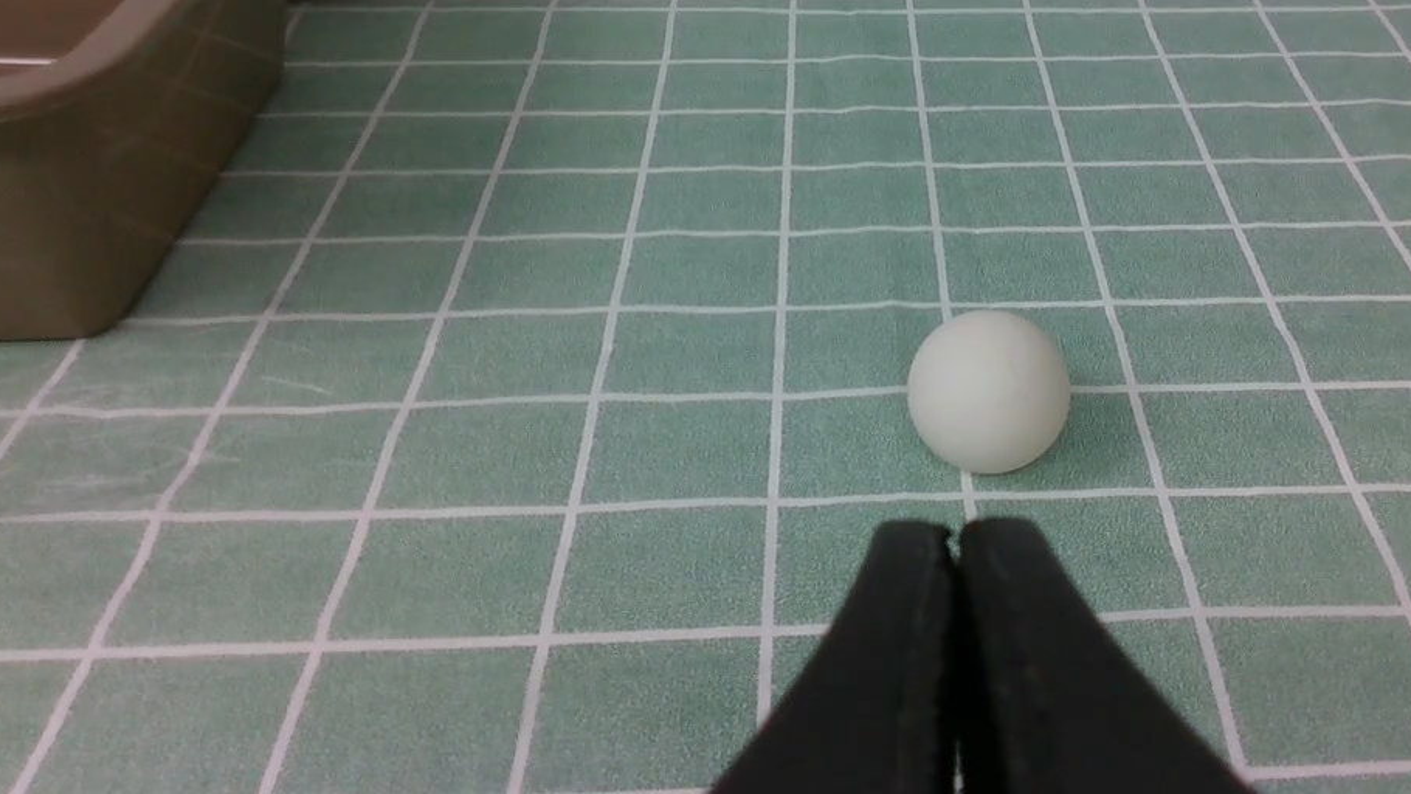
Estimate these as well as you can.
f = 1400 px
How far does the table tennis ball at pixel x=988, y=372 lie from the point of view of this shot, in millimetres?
340 millimetres
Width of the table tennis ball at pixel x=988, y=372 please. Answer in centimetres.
4.0 centimetres
